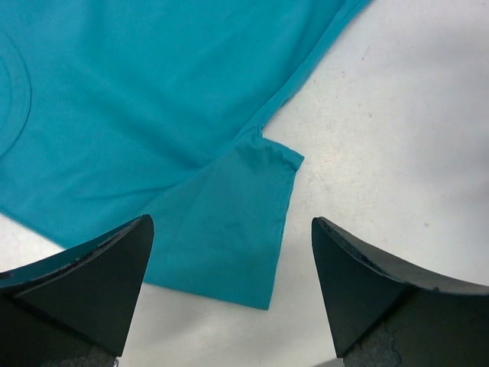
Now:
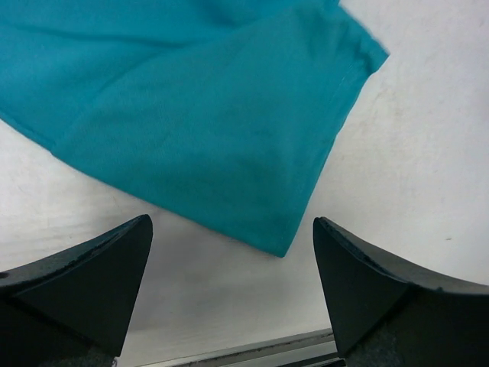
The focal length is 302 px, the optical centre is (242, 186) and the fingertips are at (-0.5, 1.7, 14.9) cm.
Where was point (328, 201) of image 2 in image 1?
[293, 260]
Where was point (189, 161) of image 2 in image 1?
[188, 254]
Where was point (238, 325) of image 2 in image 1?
out of view
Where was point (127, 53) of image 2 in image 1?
[138, 200]
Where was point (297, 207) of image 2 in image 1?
[269, 269]
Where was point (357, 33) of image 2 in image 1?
[278, 150]
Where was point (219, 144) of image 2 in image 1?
[205, 239]
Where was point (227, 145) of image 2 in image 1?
[211, 239]
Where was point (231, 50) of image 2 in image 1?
[201, 181]
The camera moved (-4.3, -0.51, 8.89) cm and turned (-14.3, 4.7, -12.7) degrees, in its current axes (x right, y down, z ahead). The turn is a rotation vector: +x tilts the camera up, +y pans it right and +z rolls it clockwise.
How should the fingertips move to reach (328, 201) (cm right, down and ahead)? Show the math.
Match in image 1: (293, 260)
Lens distortion: small
Without the rotation = (293, 260) rotated by (14.3, -4.7, 12.7) degrees = (258, 190)
Shift in x = 258 - 328 = -70 px
Pixels from centre = 258 - 242 = 16 px
Depth = (focal length · move right - pixels from centre · move ahead) / shift = (302 · (-4.3) - 16 · 8.89) / (-70) = (-1298.6 - 142.24) / (-70) = -1440.84 / (-70) = 20.6 cm
Right of the camera = (x - centre x) · depth / focal length = (328 - 242) · 20.6 / 302 = 5.9 cm
Down from the camera = (y - centre y) · depth / focal length = (201 - 186) · 20.6 / 302 = 1.0 cm
From the fingertips = (right, down, depth) - fingertips = (5.9, 1.0, 20.6) - (-0.5, 1.7, 14.9) = (6.4, -0.7, 5.7) cm
Would closing now pinch that exact spot? no
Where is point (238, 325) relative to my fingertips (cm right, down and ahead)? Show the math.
Match in image 1: out of view, so can't triangulate
Estimated depth ≈ 19.2 cm
Right of the camera = (x - centre x) · depth / focal length = (238 - 242) · 19.2 / 302 = -0.3 cm
Down from the camera = (y - centre y) · depth / focal length = (325 - 186) · 19.2 / 302 = 8.8 cm
From the fingertips = (right, down, depth) - fingertips = (-0.3, 8.8, 19.2) - (-0.5, 1.7, 14.9) = (0.2, 7.1, 4.3) cm
Would closing now pinch that exact spot? no
